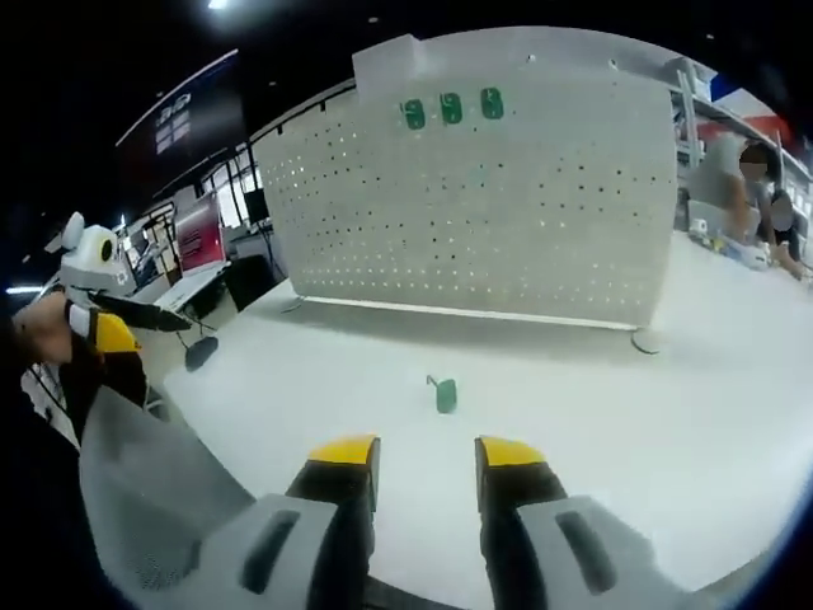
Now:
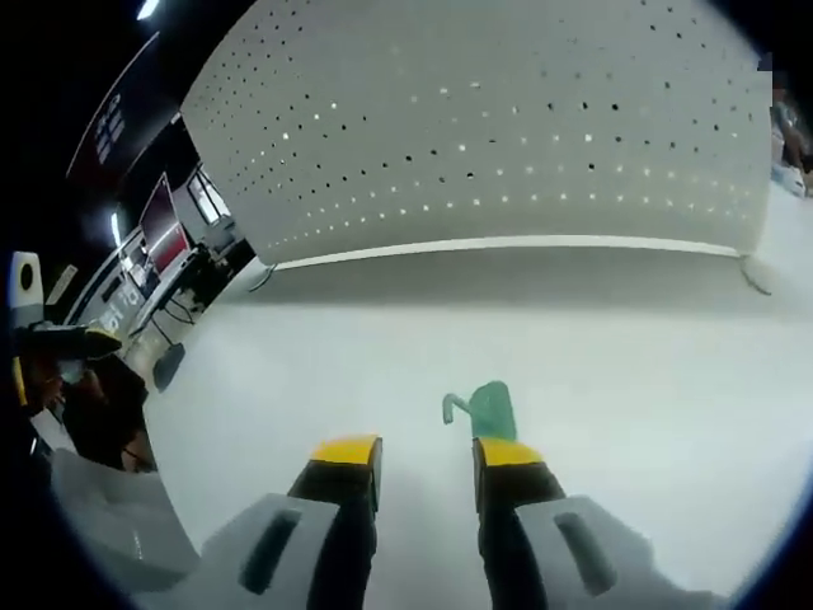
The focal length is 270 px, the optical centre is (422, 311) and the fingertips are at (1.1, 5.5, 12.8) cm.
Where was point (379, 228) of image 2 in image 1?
[386, 285]
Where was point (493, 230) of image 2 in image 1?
[465, 303]
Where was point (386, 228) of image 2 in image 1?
[392, 286]
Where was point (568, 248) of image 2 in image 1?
[519, 321]
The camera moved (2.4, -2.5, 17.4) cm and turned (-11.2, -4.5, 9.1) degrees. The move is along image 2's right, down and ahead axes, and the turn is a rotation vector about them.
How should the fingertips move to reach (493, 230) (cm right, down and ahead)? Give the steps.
In image 1: (465, 303)
Lens distortion: too large to triangulate
Depth by eye ≈ 23.9 cm
Right of the camera ≈ 6.7 cm
Down from the camera ≈ -7.6 cm
Offset = (right, down, depth) - fingertips = (6.7, -7.6, 23.9) - (1.1, 5.5, 12.8) = (5.6, -13.1, 11.1) cm
Between the fingers? no
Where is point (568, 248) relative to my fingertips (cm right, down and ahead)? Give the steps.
In image 1: (519, 321)
Lens distortion: too large to triangulate
Depth by eye ≈ 21.6 cm
Right of the camera ≈ 13.3 cm
Down from the camera ≈ -5.8 cm
Offset = (right, down, depth) - fingertips = (13.3, -5.8, 21.6) - (1.1, 5.5, 12.8) = (12.2, -11.3, 8.8) cm
Between the fingers? no
